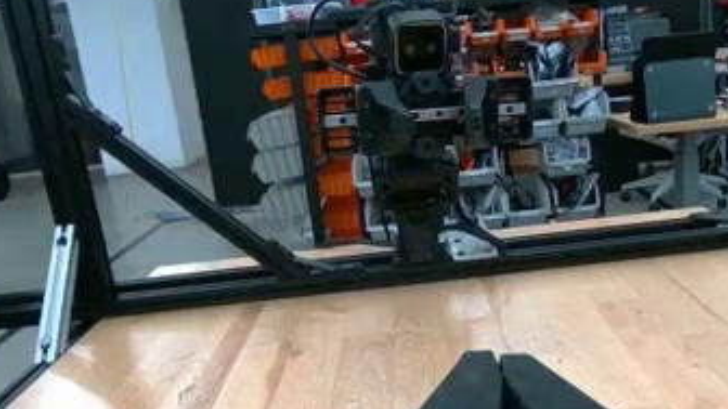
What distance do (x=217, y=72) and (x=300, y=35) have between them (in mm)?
1240

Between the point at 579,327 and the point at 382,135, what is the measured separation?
0.24 m

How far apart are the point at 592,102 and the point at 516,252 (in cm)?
153.3

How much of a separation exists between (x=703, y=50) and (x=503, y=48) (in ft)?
1.91

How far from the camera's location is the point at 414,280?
0.76m

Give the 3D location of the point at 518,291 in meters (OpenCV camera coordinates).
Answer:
(0.158, 0.088, 0.705)

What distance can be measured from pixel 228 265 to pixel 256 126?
194.0 centimetres

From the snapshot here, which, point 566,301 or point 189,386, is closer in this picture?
point 189,386

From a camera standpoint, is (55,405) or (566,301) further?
(566,301)

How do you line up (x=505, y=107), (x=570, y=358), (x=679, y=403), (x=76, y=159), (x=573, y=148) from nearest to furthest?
1. (x=679, y=403)
2. (x=570, y=358)
3. (x=505, y=107)
4. (x=76, y=159)
5. (x=573, y=148)

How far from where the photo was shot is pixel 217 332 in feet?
2.29

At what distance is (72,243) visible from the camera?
29.28 inches

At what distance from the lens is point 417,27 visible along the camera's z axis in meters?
0.59

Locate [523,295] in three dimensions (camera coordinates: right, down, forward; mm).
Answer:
(158, 90, 689)

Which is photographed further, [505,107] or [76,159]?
[76,159]

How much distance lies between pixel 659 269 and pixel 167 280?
53.6cm

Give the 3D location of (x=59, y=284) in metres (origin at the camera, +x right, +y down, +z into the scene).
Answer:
(-0.298, 0.080, 0.718)

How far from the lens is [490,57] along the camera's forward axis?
84.74 inches

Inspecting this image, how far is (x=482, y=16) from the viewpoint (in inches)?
86.07

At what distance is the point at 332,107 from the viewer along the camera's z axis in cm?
248.0

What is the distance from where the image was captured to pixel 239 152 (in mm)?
3692

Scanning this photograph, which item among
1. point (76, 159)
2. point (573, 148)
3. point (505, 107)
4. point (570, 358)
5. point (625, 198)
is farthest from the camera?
point (625, 198)

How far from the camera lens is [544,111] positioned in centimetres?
214.6
